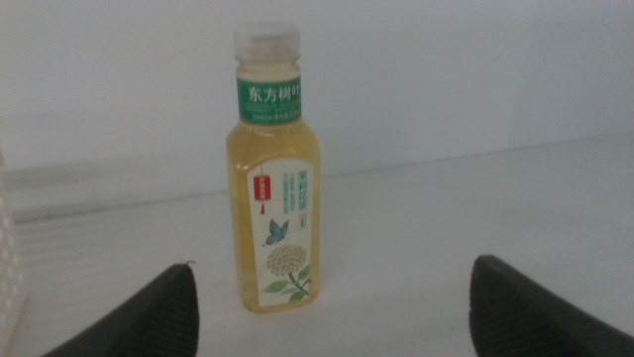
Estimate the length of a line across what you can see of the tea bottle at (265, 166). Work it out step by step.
Actual size: about 6.1 cm
Edge pixels: (228, 169), (320, 164)
Size in pixels = sqrt((320 - 228)^2 + (169 - 164)^2) = 92 px
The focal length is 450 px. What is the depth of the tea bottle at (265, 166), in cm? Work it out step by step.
Distance = focal length * actual size / size in pixels = 450 * 6.1 / 92 = 29.8 cm
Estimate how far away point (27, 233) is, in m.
0.434
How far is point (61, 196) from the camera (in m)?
0.456
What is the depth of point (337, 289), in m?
0.368
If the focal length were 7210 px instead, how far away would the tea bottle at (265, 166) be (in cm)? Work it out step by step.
Distance = focal length * actual size / size in pixels = 7210 * 6.1 / 92 = 478.1 cm
